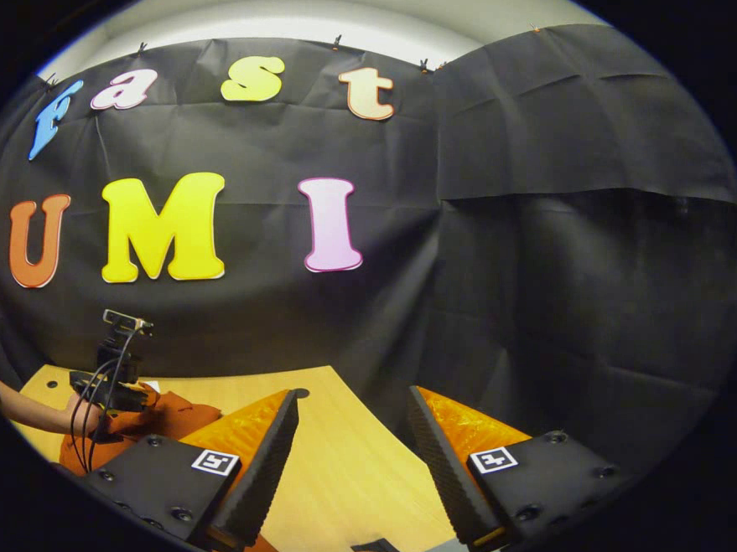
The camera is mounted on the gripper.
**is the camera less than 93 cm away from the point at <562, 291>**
yes

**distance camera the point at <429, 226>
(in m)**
0.917 m

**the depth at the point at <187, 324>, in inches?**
23.5 in

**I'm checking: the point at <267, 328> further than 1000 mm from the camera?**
no

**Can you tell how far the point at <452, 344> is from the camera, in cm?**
85.8 cm

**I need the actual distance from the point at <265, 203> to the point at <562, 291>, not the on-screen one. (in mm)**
839 mm

